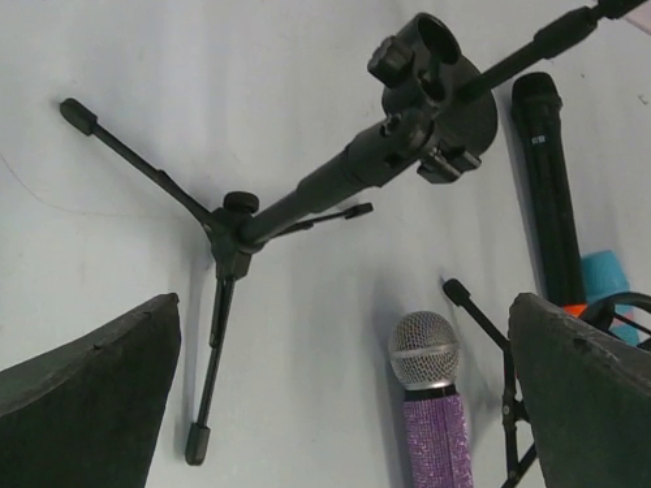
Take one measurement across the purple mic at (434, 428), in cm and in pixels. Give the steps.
Actual size ≈ 3.9 cm
Endpoints: (407, 432), (465, 425)
Size in the image = √((465 − 407)² + (432 − 425)²) = 58 px
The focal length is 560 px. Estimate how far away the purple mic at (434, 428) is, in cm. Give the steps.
Distance = focal length × actual size / size in the image = 560 × 3.9 / 58 = 37.7 cm
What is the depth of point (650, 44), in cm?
82.6
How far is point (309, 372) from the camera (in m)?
0.369
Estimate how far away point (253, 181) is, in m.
0.383
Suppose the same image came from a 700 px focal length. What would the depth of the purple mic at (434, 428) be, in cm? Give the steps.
Distance = focal length × actual size / size in the image = 700 × 3.9 / 58 = 47.1 cm
